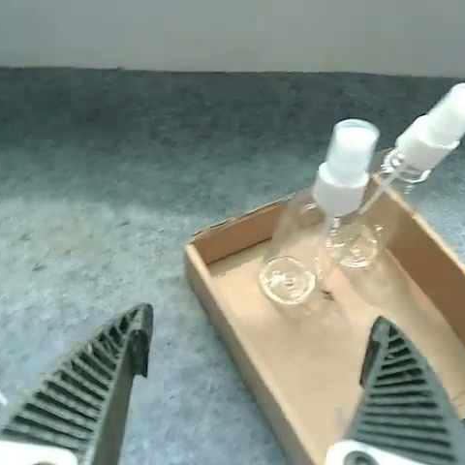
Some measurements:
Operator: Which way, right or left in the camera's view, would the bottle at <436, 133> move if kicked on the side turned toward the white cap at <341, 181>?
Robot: right
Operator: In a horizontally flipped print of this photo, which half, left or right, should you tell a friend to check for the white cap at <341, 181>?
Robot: left
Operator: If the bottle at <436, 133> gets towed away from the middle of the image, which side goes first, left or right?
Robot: right
